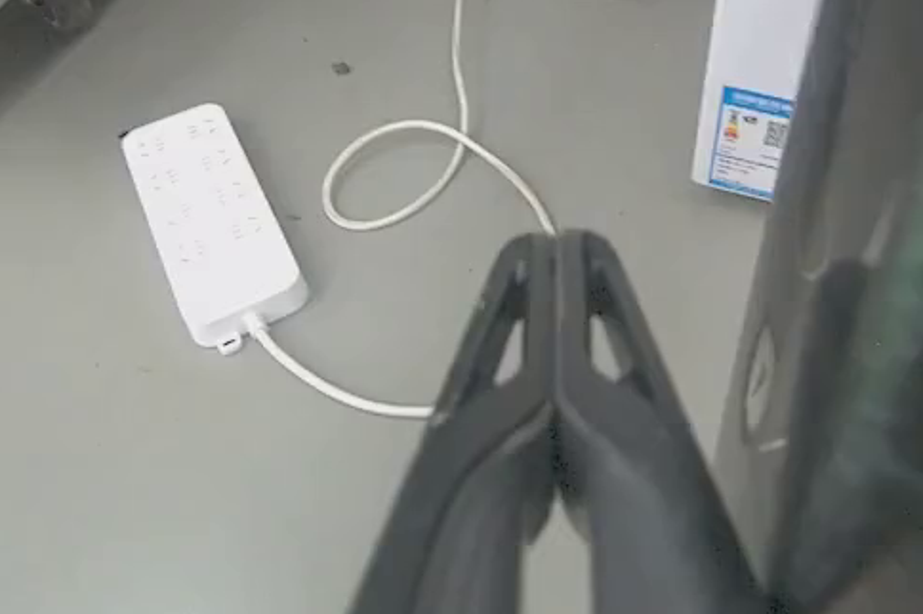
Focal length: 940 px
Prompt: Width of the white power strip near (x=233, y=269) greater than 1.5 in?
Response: yes

